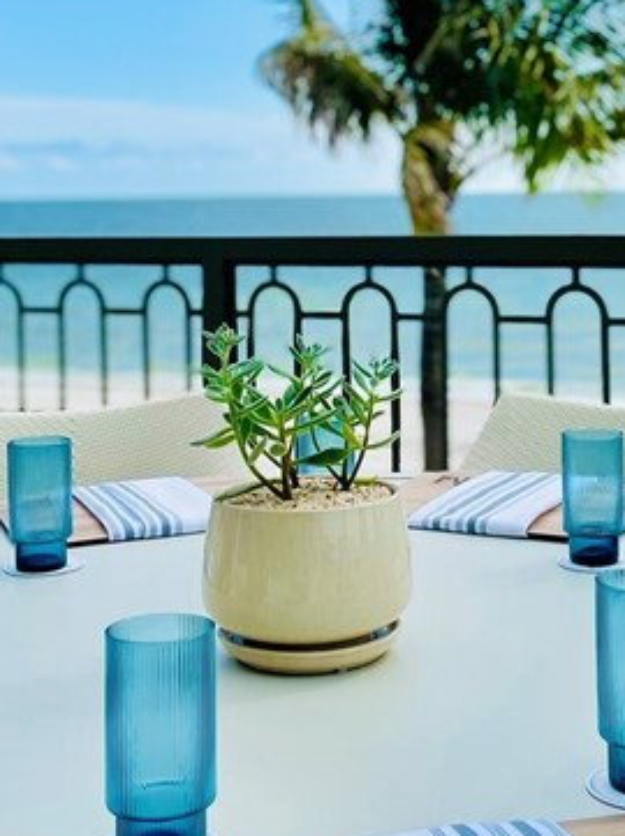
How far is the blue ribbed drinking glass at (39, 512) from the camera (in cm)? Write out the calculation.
Edge pixels: (39, 436), (39, 572)
True size ≈ 16.0 cm
Size in pixels = 572 − 436 = 136 px
Focal length ≈ 1360 px
Depth = focal length × true size / size in pixels = 1360 × 16.0 / 136 = 160.0 cm
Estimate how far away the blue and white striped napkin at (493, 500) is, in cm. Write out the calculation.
Edge pixels: (426, 502), (558, 505)
True size ≈ 17.9 cm
Size in pixels = √((558 − 426)² + (505 − 502)²) = 132 px
Depth = focal length × true size / size in pixels = 1360 × 17.9 / 132 = 184.4 cm
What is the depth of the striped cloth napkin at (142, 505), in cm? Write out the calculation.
Edge pixels: (83, 507), (211, 496)
True size ≈ 17.4 cm
Size in pixels = √((211 − 83)² + (507 − 496)²) = 128 px
Depth = focal length × true size / size in pixels = 1360 × 17.4 / 128 = 184.9 cm
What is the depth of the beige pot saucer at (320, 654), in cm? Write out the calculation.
Edge pixels: (223, 648), (395, 639)
True size ≈ 15.3 cm
Size in pixels = √((395 − 223)² + (648 − 639)²) = 172 px
Depth = focal length × true size / size in pixels = 1360 × 15.3 / 172 = 121.0 cm
